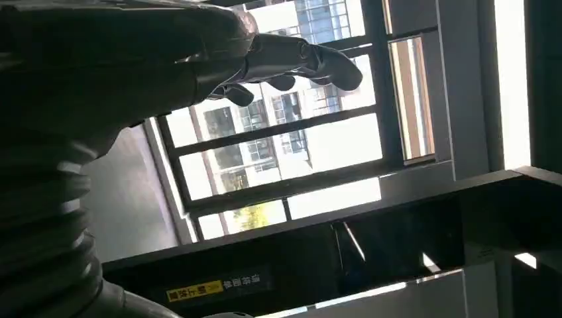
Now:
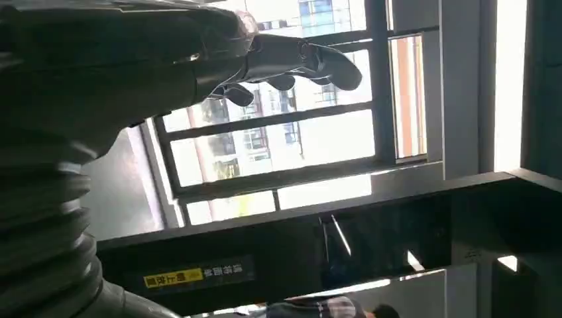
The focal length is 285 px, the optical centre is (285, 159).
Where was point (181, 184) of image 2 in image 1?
[192, 198]
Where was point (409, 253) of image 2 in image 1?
[424, 255]
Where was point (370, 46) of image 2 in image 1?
[370, 50]
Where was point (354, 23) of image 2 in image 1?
[352, 29]
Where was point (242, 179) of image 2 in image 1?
[251, 189]
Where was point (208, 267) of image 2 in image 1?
[227, 279]
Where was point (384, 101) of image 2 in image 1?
[388, 104]
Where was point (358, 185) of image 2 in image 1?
[367, 190]
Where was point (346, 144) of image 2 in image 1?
[352, 149]
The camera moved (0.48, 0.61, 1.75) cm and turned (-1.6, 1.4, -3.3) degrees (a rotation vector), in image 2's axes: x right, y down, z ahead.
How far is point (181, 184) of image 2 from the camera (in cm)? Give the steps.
Same point in image 1: (192, 198)
Lens distortion: small
With the camera's turn undone = (192, 198) rotated by (1.6, -1.4, 3.3) degrees = (183, 185)
Shift in x = 183 - 181 = 2 px, too small to triangulate
Depth by eye ≈ 291.3 cm
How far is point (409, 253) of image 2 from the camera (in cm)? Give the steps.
Same point in image 1: (424, 255)
Lens distortion: small
With the camera's turn undone = (424, 255) rotated by (1.6, -1.4, 3.3) degrees = (409, 253)
Shift in x = 409 - 409 = 0 px, too small to triangulate
Depth by eye ≈ 47.6 cm
